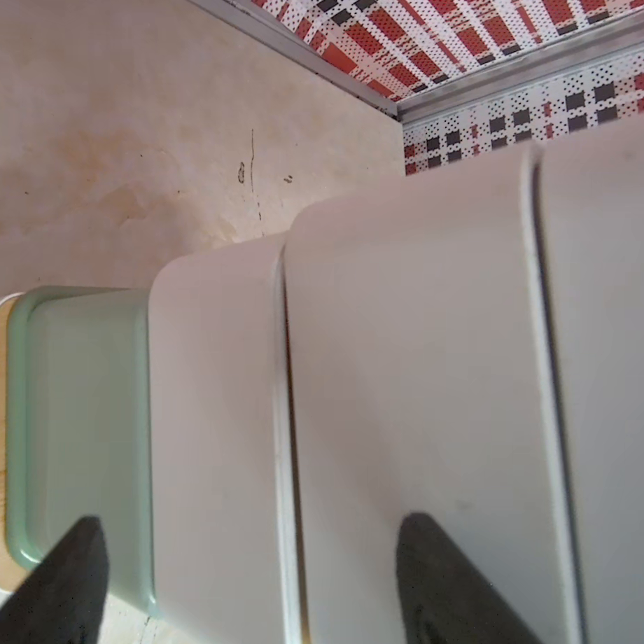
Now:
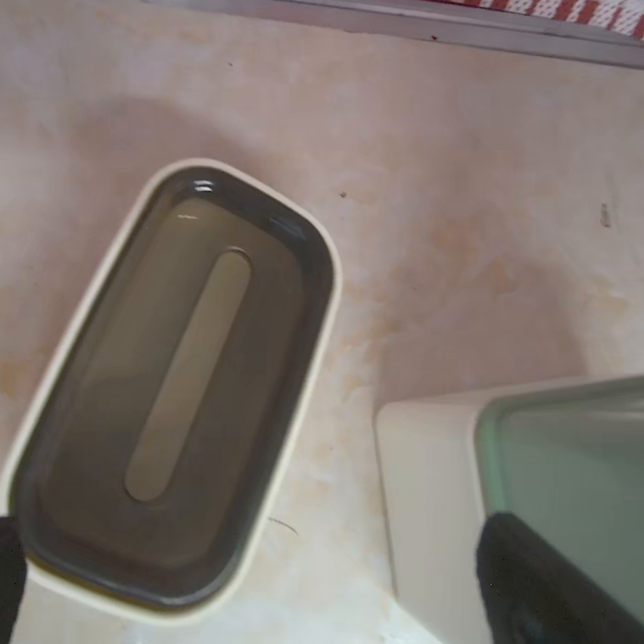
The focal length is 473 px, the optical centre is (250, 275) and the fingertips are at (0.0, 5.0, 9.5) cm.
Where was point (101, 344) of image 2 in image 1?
out of view
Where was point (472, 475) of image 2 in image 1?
out of view
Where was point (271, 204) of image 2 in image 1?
out of view
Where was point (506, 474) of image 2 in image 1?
[31, 361]
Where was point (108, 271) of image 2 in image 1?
out of view
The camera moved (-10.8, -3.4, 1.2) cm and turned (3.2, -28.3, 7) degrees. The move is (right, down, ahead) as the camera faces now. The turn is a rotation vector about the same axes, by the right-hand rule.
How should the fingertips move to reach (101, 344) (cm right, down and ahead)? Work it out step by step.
Same point in image 1: out of view, so can't triangulate
Depth by eye ≈ 21.7 cm
Right of the camera ≈ -6.8 cm
Down from the camera ≈ 2.9 cm
Offset = (right, down, depth) - fingertips = (-6.8, 2.9, 21.7) - (0.0, 5.0, 9.5) = (-6.8, -2.1, 12.2) cm
If I closed now, would that point be between the fingertips? no
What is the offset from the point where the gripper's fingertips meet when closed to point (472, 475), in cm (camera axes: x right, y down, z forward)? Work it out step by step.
Same point in image 1: out of view, so can't triangulate
Depth by eye ≈ 23.3 cm
Right of the camera ≈ 10.9 cm
Down from the camera ≈ 9.2 cm
Offset = (right, down, depth) - fingertips = (10.9, 9.2, 23.3) - (0.0, 5.0, 9.5) = (10.9, 4.2, 13.8) cm
If I closed now, would that point be between the fingertips? no
